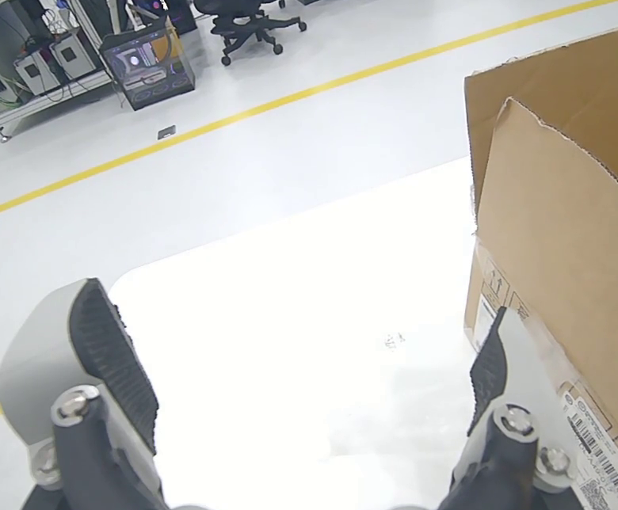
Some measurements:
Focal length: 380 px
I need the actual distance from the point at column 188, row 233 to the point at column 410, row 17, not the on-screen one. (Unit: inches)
~87.8 inches.
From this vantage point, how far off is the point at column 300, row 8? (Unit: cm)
~336.4 centimetres.
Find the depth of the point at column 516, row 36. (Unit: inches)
~87.9 inches.
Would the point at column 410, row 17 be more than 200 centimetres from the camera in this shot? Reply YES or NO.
YES.
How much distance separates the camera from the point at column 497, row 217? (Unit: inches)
~11.1 inches.
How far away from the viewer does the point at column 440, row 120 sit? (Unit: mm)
~1834 millimetres.
